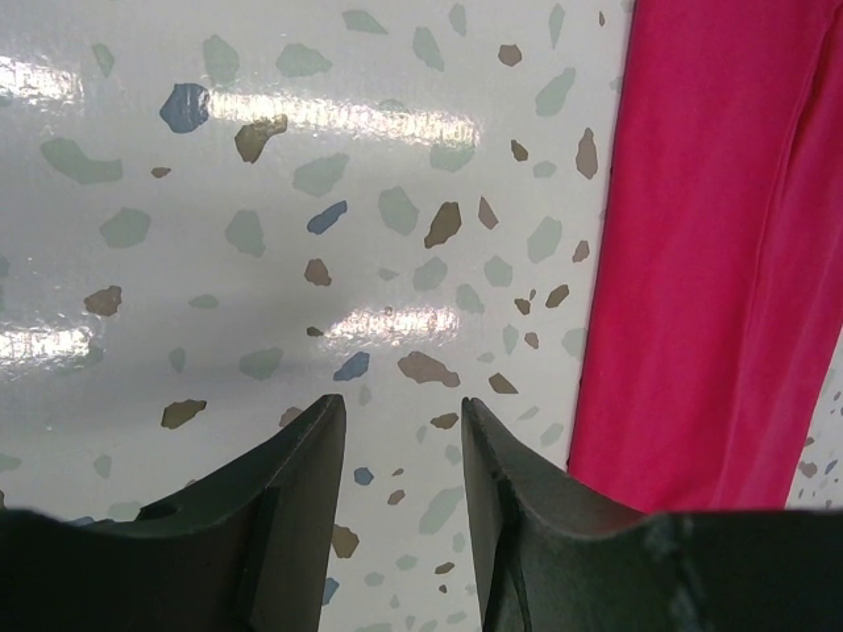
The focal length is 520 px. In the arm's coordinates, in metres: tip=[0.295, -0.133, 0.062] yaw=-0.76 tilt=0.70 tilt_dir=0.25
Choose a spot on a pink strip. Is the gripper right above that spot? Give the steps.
Pink strip: pixel (711, 262)
Where the gripper would land: (348, 349)
Gap right in the picture ≈ 0.195 m
Gap up in the picture ≈ 0.023 m
Picture right, in the arm's axes = (cos(yaw), sin(yaw)) = (cos(-0.76), sin(-0.76)) = (0.725, -0.689)
Picture up, in the arm's axes = (-sin(yaw), cos(yaw)) = (0.689, 0.725)
Move = gap right · picture right + gap up · picture up = 0.195 · (0.725, -0.689) + 0.023 · (0.689, 0.725) = (0.157, -0.118) m
Goal = tip + move = (0.295, -0.133) + (0.157, -0.118) = (0.452, -0.251) m
Length of the move = √(0.157² + (-0.118)²) = 0.196 m
Lined up (within 0.02 m)? 0.196 ≥ 0.02, so no
